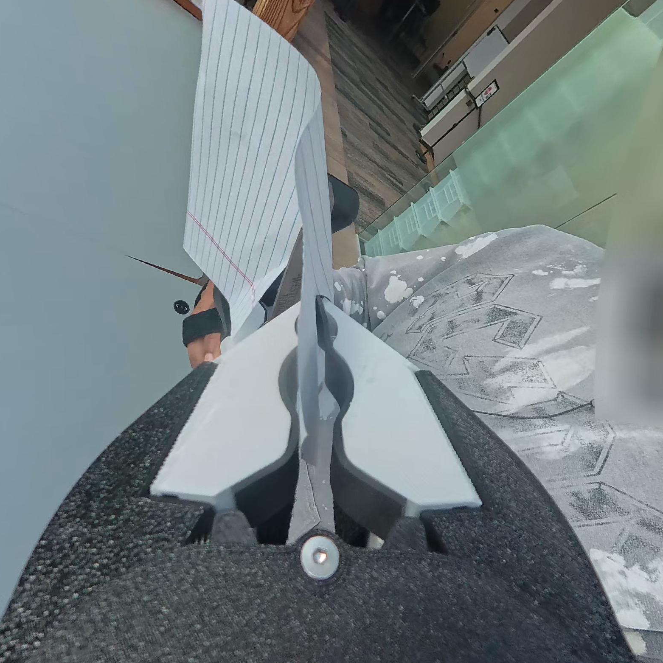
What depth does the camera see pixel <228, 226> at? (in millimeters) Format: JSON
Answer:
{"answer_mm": 188}
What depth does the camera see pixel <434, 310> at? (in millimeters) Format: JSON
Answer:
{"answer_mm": 425}
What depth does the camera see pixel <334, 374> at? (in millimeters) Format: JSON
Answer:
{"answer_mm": 102}
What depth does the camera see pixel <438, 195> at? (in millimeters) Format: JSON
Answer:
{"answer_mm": 2475}
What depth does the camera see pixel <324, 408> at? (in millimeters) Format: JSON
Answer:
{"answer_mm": 135}
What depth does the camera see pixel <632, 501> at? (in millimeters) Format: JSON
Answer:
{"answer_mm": 261}
